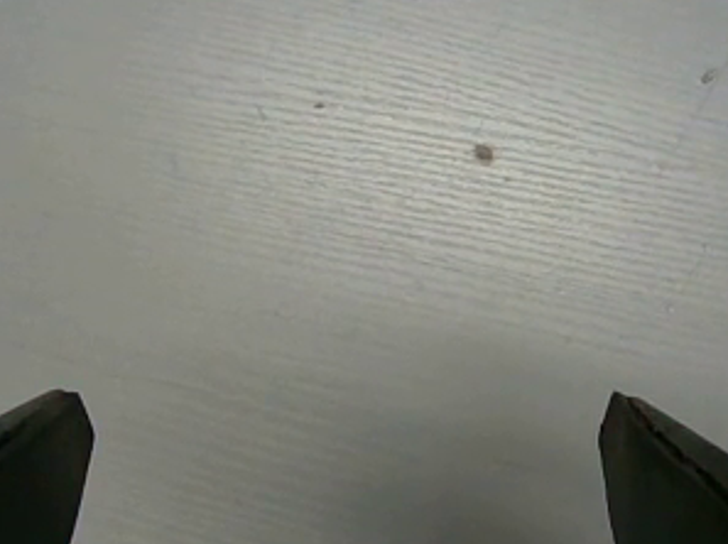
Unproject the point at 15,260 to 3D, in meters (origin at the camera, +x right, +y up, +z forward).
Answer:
(-0.119, 0.003, 0.330)

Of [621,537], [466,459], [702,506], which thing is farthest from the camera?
[466,459]

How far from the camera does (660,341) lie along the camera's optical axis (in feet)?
0.988

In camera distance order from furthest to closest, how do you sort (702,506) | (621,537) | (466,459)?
(466,459), (621,537), (702,506)

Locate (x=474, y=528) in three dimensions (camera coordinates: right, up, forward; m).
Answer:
(0.036, -0.083, 0.308)

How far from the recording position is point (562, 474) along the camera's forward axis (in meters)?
0.305

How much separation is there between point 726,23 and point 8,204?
0.796ft

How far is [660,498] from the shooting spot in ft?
0.392

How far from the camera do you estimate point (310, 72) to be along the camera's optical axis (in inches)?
12.45

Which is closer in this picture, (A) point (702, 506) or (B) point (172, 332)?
(A) point (702, 506)

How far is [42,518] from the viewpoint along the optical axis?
0.130m

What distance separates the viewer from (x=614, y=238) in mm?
303

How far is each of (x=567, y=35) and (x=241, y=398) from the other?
15.8 cm

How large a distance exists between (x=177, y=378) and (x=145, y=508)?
0.150ft

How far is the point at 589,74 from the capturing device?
0.305m

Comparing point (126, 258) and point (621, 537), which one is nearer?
point (621, 537)

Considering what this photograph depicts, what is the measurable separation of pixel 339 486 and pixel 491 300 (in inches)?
3.11

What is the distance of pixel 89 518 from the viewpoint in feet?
1.069

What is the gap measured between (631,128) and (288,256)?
0.117 metres

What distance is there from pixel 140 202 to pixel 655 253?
0.169 metres

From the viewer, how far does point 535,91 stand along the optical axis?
0.307m

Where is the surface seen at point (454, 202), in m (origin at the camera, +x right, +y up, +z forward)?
(0.029, 0.022, 0.310)
